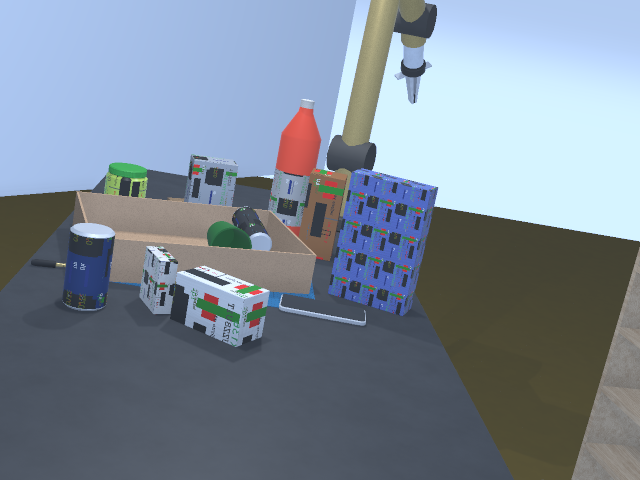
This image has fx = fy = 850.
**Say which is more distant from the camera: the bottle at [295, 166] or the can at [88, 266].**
bottle

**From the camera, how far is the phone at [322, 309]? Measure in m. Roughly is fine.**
1.5

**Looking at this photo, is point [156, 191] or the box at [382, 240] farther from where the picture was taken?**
point [156, 191]

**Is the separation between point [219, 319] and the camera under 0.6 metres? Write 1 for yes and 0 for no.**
0

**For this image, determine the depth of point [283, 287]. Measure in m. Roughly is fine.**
1.5

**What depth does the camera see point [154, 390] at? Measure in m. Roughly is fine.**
1.1

